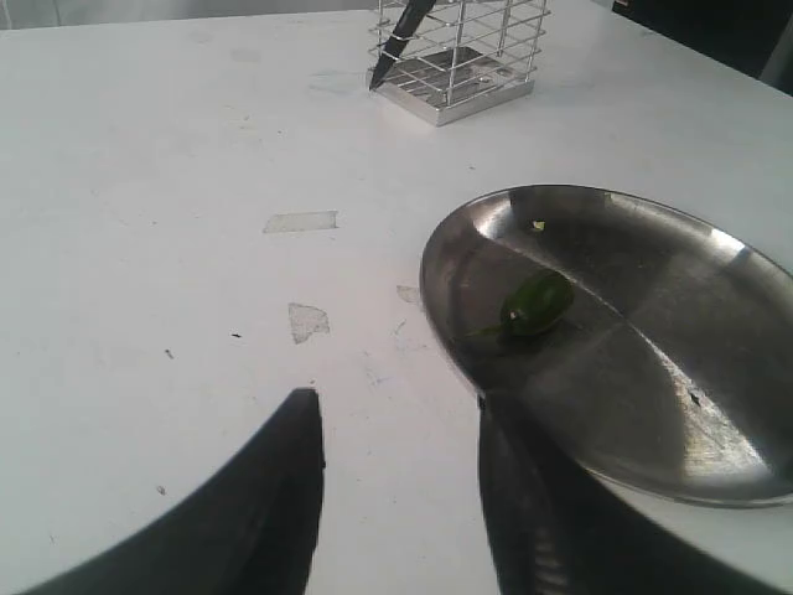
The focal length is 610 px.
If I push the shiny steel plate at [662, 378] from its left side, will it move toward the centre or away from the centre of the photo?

Away from the centre

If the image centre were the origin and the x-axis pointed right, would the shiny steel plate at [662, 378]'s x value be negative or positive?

Positive

